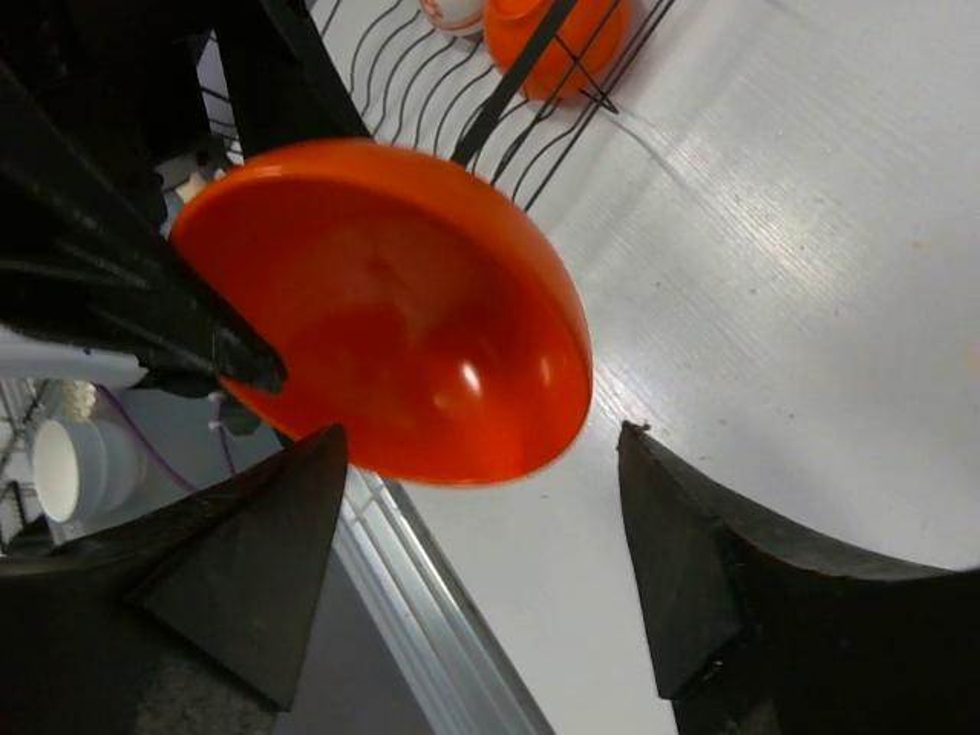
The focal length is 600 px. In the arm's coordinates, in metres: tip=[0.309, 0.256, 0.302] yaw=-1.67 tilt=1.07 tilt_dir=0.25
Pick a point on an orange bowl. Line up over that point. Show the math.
Orange bowl: pixel (417, 305)
Going straight down, the gripper lands at: (541, 436)
Error right in the picture ≈ -0.035 m
Error up in the picture ≈ 0.040 m
Picture right, in the arm's axes = (cos(yaw), sin(yaw)) = (cos(-1.67), sin(-1.67)) = (-0.099, -0.995)
Picture up, in the arm's axes = (-sin(yaw), cos(yaw)) = (0.995, -0.099)
Move = error right * picture right + error up * picture up = -0.035 * (-0.099, -0.995) + 0.040 * (0.995, -0.099) = (0.043, 0.031) m
Target = tip + move = (0.309, 0.256) + (0.043, 0.031) = (0.352, 0.287) m
Length of the move = sqrt(0.043^2 + 0.031^2) = 0.053 m
Lined up before the move (within 0.02 m)? 0.053 >= 0.02, so no
